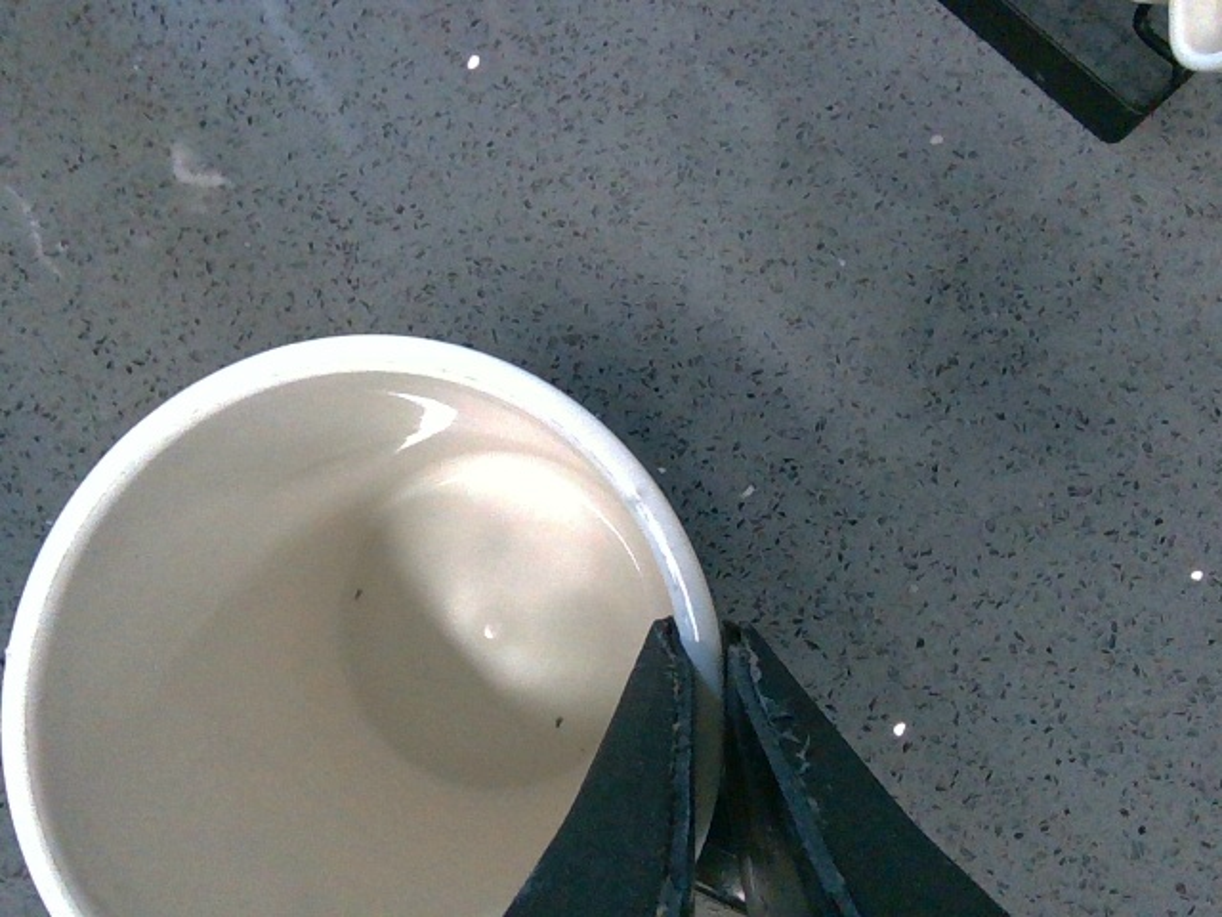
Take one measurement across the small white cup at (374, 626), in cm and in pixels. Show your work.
Real span ≈ 8.9 cm
Edge pixels: (16, 626), (716, 626)
Span in pixels = 716 - 16 = 700 px
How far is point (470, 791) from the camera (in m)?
0.155
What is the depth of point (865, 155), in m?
0.225
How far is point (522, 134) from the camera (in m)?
0.224
